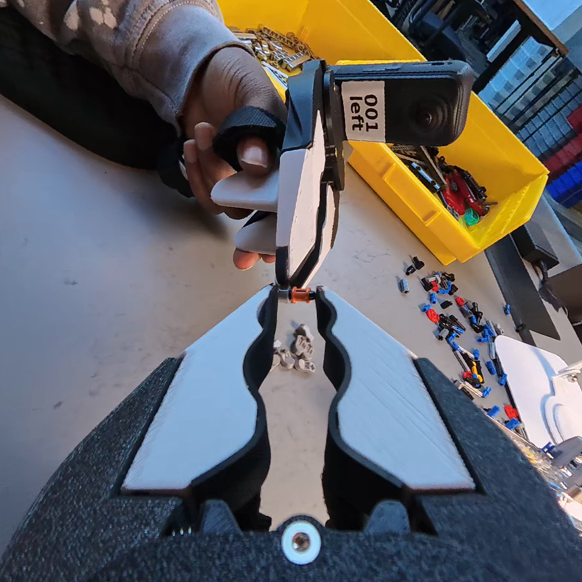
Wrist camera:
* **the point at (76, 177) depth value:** 24.7 cm
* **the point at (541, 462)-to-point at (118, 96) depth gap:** 8.9 cm
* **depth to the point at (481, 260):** 49.9 cm
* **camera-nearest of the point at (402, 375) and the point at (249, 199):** The point at (402, 375)
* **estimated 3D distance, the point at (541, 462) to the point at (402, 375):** 19.3 cm
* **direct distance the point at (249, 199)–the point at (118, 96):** 19.1 cm
